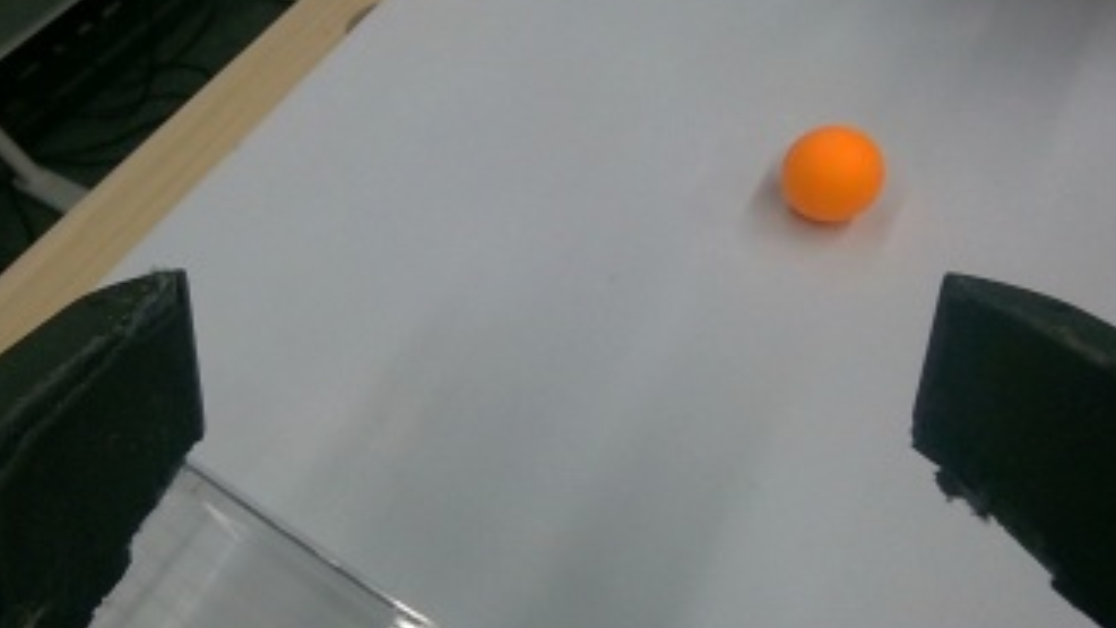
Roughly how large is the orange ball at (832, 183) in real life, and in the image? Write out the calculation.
Real span ~ 3.9 cm
Opposite edges: (832, 127), (832, 222)
Span in pixels = 222 - 127 = 95 px
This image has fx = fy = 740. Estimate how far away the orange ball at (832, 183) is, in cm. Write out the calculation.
Distance = focal length * real span / span in pixels = 740 * 3.9 / 95 = 30.4 cm
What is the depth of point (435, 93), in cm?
43.2
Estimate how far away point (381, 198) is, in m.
0.39
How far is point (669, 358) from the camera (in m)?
0.30
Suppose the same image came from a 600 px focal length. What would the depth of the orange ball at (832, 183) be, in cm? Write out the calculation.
Distance = focal length * real span / span in pixels = 600 * 3.9 / 95 = 24.6 cm
